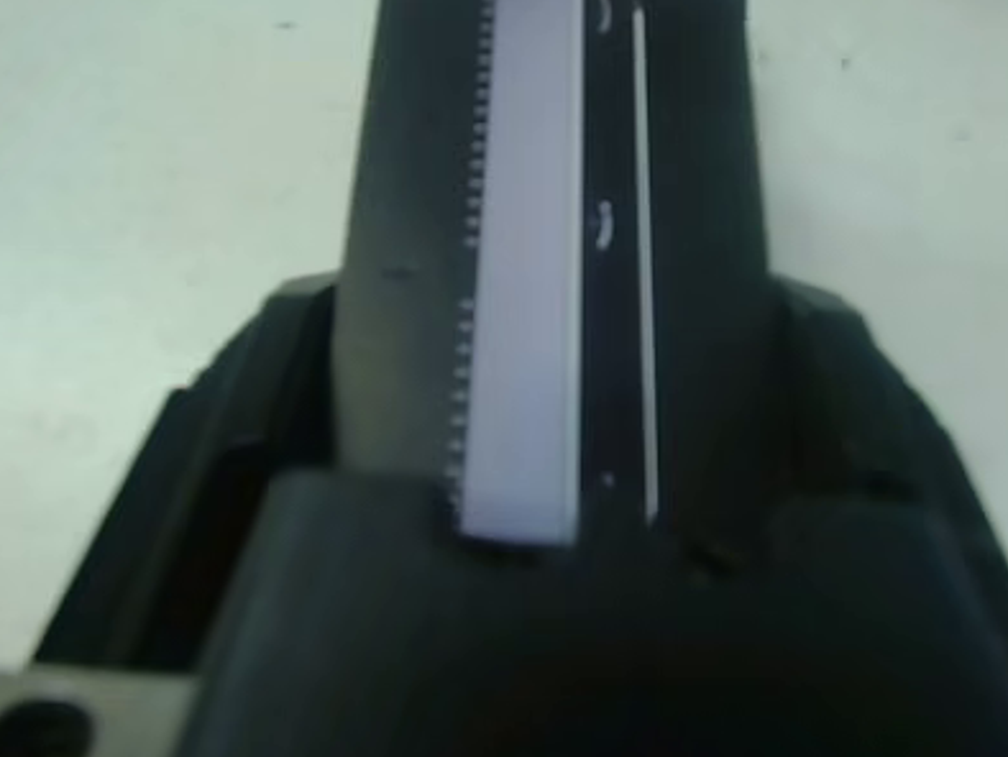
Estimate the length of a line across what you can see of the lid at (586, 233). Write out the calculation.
Real span ≈ 5.5 cm
Endpoints: (351, 216), (762, 247)
Span in pixels = √((762 − 351)² + (247 − 216)²) = 412 px
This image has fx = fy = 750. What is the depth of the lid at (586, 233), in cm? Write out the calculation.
Depth = focal length × real span / span in pixels = 750 × 5.5 / 412 = 10.0 cm
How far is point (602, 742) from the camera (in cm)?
4.4
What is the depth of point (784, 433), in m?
0.092
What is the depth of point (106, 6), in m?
0.154
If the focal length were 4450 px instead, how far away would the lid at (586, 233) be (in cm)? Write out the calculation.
Depth = focal length × real span / span in pixels = 4450 × 5.5 / 412 = 59.4 cm
